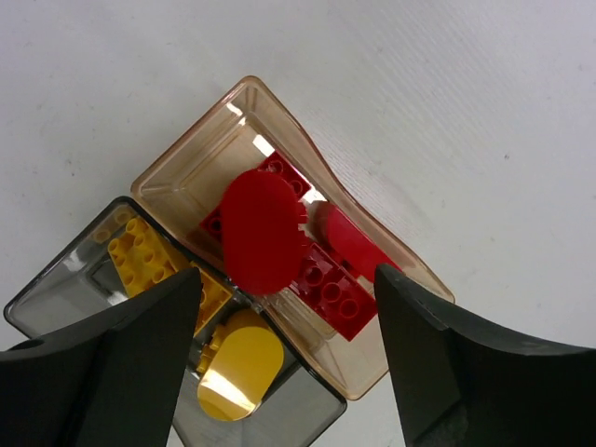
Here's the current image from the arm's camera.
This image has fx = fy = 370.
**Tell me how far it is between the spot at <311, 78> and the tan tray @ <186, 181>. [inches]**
~4.0 inches

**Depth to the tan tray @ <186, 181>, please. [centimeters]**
Roughly 23.2 centimeters from the viewpoint.

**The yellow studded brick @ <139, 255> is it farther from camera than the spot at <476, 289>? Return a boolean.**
False

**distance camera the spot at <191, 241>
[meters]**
Looks like 0.195 meters.

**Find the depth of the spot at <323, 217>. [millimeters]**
Roughly 218 millimeters from the viewpoint.

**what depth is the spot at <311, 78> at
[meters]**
Looks like 0.235 meters.

